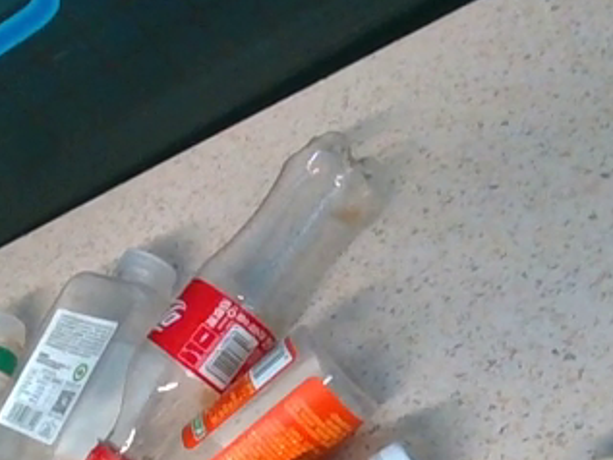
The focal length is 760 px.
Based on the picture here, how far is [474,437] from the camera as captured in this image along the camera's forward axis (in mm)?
369

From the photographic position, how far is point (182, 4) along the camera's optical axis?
0.528m

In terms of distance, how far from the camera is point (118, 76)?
55.7 cm

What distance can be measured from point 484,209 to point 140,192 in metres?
0.281

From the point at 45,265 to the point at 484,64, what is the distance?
0.364m

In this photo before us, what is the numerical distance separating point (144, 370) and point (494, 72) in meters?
0.285

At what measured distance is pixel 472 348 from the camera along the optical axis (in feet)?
1.303

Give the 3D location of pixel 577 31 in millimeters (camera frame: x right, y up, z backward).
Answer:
(161, 117, -492)

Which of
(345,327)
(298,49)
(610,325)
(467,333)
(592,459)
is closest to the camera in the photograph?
(592,459)

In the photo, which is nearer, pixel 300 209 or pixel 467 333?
pixel 467 333

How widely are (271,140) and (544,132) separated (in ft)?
0.630

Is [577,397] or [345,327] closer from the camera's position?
[577,397]

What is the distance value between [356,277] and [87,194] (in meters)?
0.281

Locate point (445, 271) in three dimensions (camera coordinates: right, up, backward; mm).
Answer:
(76, -24, -433)

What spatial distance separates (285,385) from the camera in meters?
0.358

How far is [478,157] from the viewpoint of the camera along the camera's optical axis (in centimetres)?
46.9

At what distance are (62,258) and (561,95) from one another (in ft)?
1.248

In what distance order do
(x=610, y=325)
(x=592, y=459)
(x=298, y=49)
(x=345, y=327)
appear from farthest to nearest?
(x=298, y=49) → (x=345, y=327) → (x=610, y=325) → (x=592, y=459)

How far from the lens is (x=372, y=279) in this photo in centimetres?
45.2

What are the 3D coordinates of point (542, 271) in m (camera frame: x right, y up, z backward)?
(0.121, -0.022, -0.406)

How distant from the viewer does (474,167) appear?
1.529 ft

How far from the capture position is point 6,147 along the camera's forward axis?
584mm

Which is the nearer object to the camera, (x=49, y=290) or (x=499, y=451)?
(x=499, y=451)
